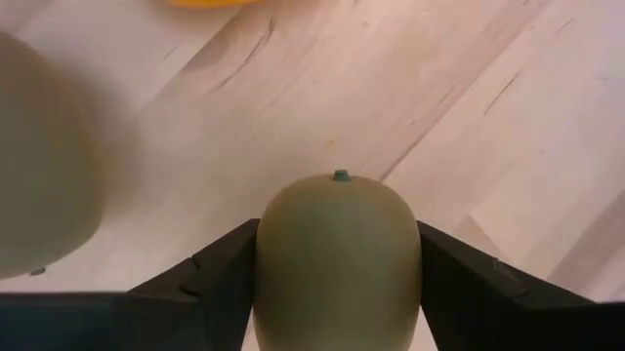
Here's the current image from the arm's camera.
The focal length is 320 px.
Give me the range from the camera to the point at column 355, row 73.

13.4 centimeters

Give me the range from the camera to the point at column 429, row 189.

14.9 centimeters

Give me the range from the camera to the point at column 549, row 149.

16.1 centimeters

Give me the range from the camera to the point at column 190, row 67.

12.0 centimeters

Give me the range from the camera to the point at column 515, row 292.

6.1 centimeters

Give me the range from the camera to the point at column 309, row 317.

7.9 centimeters

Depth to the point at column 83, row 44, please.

11.1 centimeters

